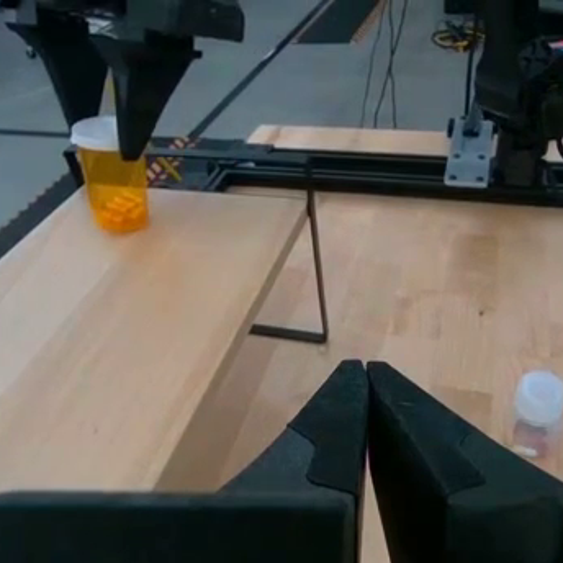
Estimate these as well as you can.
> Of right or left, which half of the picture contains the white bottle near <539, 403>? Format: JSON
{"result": "right"}
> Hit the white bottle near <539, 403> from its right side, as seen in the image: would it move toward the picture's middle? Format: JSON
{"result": "yes"}
